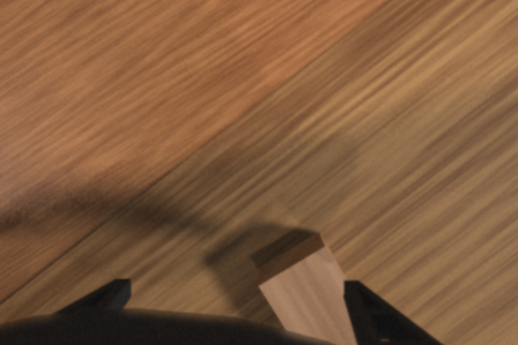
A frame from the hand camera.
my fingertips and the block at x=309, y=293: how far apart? The distance separating the block at x=309, y=293 from the fingertips is 2.9 cm.
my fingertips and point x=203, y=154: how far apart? The distance separating point x=203, y=154 from the fingertips is 5.0 cm.
